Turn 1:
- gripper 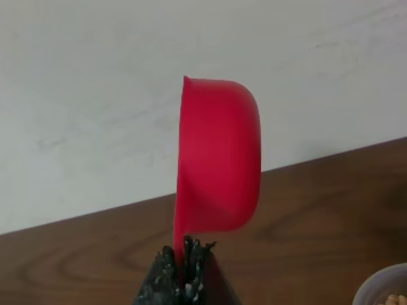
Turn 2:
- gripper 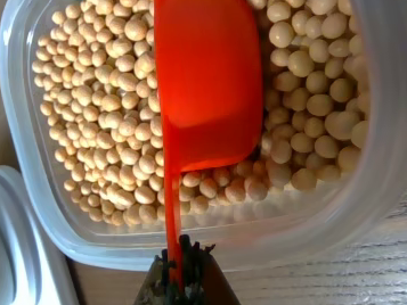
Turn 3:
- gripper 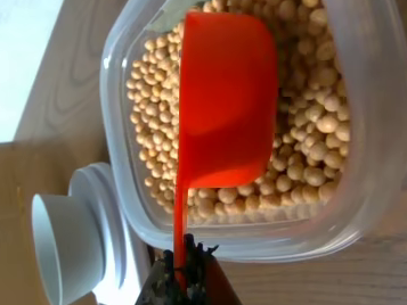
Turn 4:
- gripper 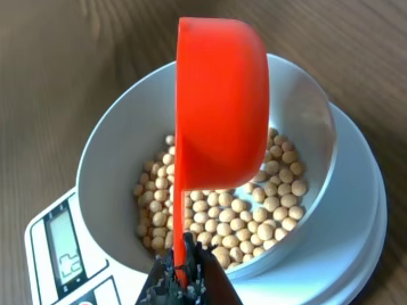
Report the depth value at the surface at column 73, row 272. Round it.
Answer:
23 cm.
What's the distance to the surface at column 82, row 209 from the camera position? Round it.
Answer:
17 cm.
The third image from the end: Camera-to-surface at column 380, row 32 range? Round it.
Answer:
7 cm.
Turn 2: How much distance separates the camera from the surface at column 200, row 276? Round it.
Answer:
8 cm.
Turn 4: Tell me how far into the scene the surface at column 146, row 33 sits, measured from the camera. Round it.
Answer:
38 cm.
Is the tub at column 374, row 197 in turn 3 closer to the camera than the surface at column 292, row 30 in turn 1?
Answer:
Yep.
